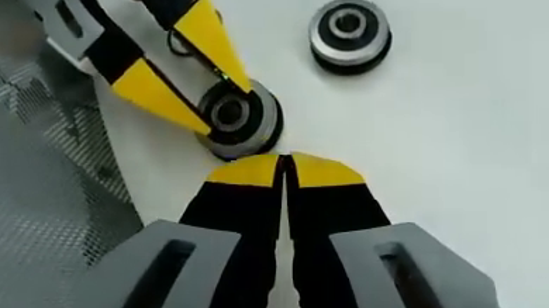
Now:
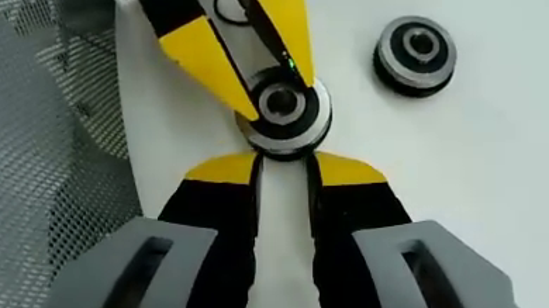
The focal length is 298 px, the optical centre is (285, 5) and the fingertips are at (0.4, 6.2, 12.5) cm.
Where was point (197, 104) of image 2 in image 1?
[172, 135]
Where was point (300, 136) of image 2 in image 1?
[252, 137]
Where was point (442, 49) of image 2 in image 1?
[371, 23]
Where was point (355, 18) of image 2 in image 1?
[287, 15]
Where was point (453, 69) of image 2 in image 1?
[390, 37]
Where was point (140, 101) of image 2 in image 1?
[128, 147]
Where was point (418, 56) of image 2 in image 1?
[348, 36]
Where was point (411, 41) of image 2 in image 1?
[337, 24]
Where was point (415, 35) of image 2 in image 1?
[340, 18]
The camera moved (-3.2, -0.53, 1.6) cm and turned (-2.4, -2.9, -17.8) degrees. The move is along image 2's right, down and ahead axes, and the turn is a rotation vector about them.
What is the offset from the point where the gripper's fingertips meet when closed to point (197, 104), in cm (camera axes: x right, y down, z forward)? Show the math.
In image 1: (172, 135)
Lens distortion: too large to triangulate
Estimated depth: about 14.4 cm
Right of the camera: about -4.5 cm
Down from the camera: about 5.1 cm
From the fingertips = (right, down, depth) - fingertips = (-4.5, 5.1, 14.4) - (0.4, 6.2, 12.5) = (-4.9, -1.1, 1.9) cm
Would the fingertips close on that exact spot? no
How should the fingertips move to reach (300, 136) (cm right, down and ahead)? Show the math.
In image 1: (252, 137)
Lens distortion: too large to triangulate
Estimated depth: about 11.3 cm
Right of the camera: about 0.6 cm
Down from the camera: about 5.3 cm
From the fingertips = (right, down, depth) - fingertips = (0.6, 5.3, 11.3) - (0.4, 6.2, 12.5) = (0.2, -0.9, -1.2) cm
Would the fingertips close on that exact spot? yes
